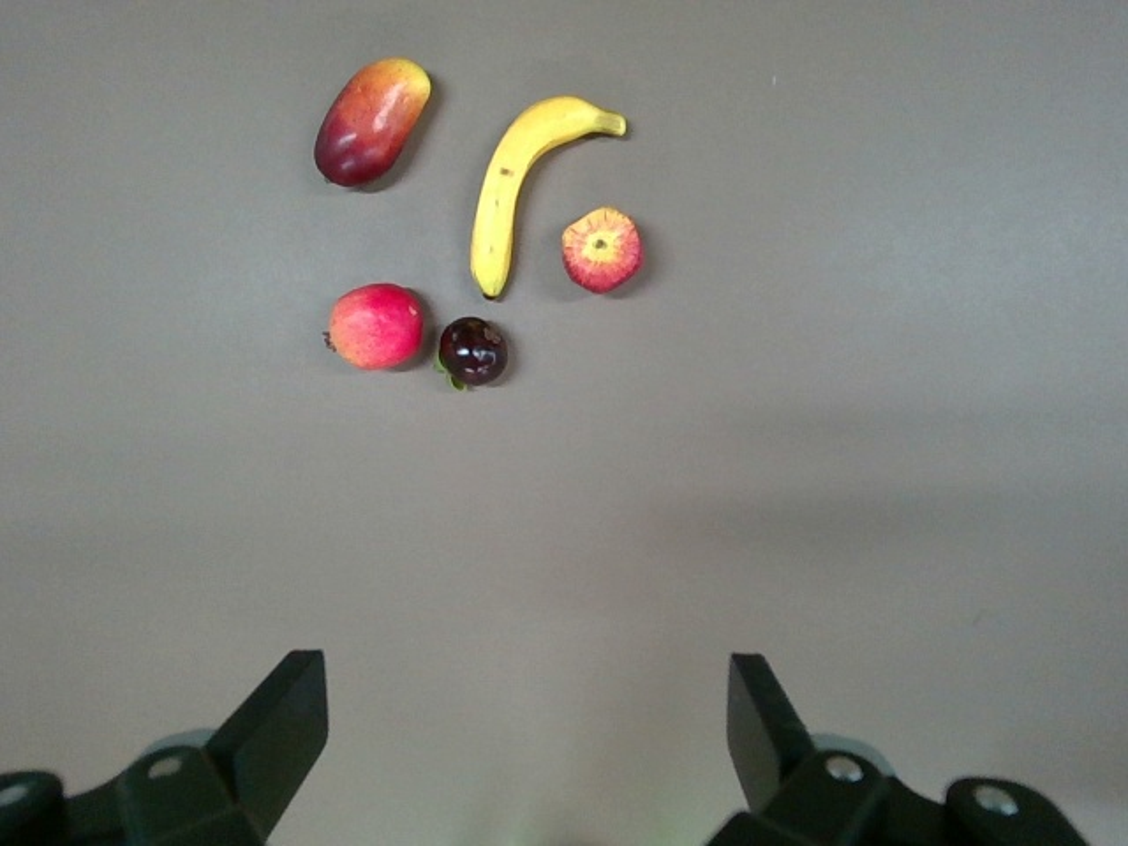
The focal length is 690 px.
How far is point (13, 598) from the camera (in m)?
0.70
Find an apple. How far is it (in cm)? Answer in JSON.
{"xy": [603, 249], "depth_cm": 55.6}
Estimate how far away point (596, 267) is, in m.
0.56
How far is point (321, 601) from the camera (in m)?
0.68
